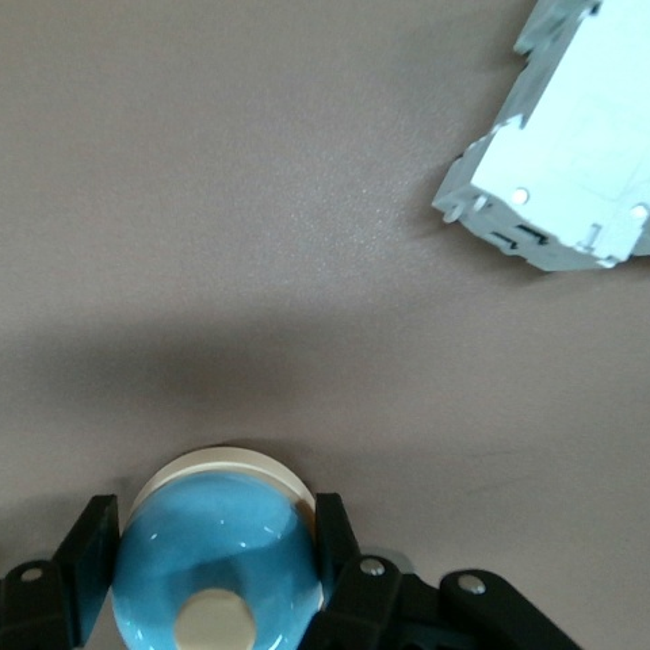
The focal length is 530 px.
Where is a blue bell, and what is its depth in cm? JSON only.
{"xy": [214, 577], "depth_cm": 12.8}
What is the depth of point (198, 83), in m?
0.161
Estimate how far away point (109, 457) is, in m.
0.171
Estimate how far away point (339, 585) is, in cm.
10.7
